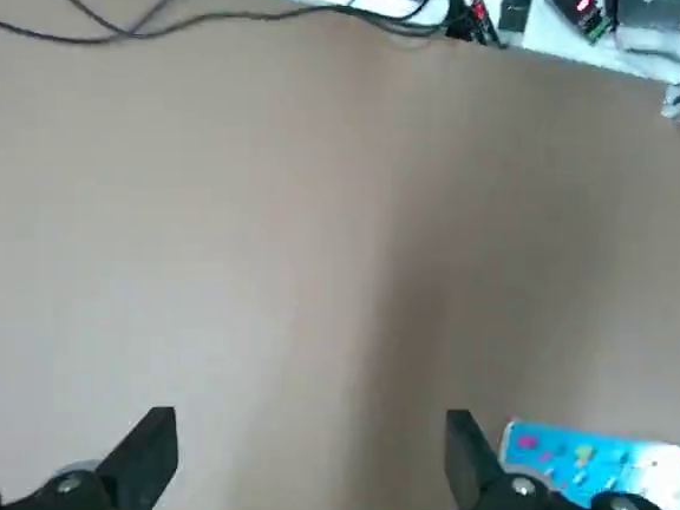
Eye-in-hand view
- I want the one farther from the camera, the surface at <409, 489> or the surface at <473, 435>.
= surface at <409, 489>
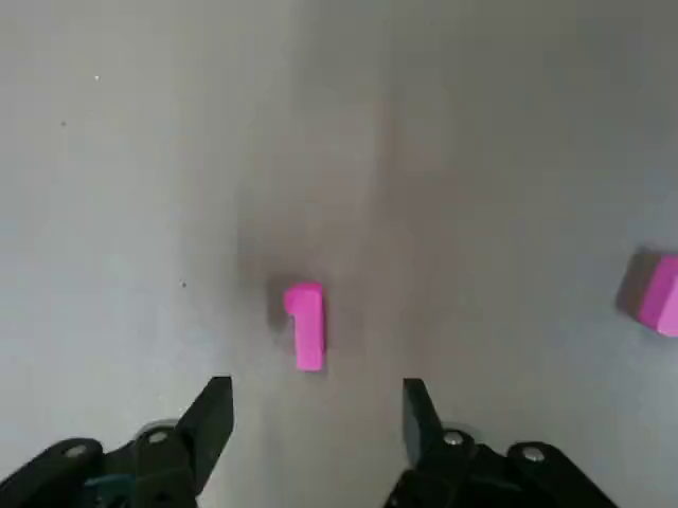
- I want the one farther from the camera, the surface at <285, 339> or the surface at <40, 490>.
= surface at <285, 339>
